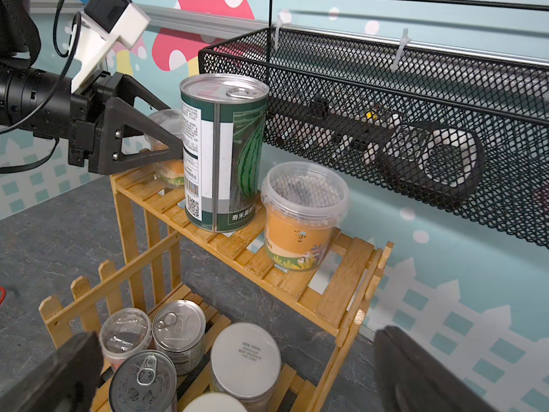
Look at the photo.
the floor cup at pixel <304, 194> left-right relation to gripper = right
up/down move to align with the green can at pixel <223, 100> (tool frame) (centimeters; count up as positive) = 4.4
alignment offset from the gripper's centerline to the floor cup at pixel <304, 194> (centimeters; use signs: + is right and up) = [5.3, -2.1]
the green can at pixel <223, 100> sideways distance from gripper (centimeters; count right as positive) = -1.2
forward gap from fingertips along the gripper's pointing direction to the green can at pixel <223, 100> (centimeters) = 16.1
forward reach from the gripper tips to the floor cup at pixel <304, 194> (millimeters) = 144
